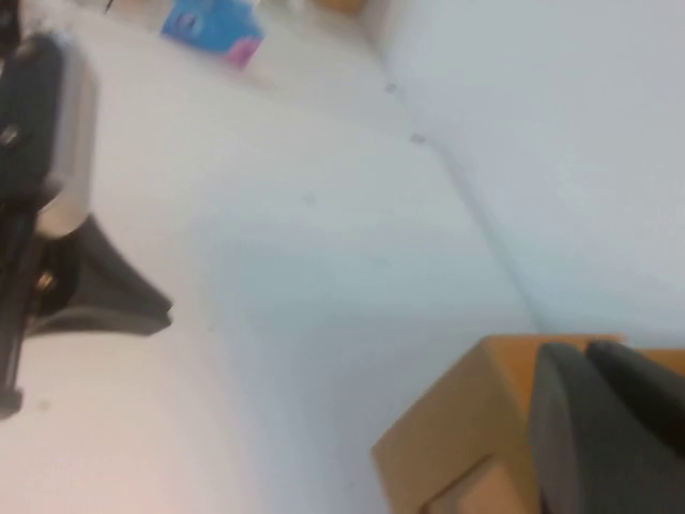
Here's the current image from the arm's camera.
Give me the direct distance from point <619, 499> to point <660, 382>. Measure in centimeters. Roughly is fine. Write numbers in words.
four centimetres
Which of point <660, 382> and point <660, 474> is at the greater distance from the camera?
point <660, 382>
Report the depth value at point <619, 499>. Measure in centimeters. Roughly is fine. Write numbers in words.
six centimetres
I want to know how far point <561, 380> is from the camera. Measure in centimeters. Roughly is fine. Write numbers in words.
ten centimetres
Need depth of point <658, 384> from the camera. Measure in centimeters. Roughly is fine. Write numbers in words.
nine centimetres
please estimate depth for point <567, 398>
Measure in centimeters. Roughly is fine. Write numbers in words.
nine centimetres
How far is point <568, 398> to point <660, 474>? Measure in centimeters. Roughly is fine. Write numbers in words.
two centimetres
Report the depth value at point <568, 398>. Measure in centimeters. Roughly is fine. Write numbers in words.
nine centimetres
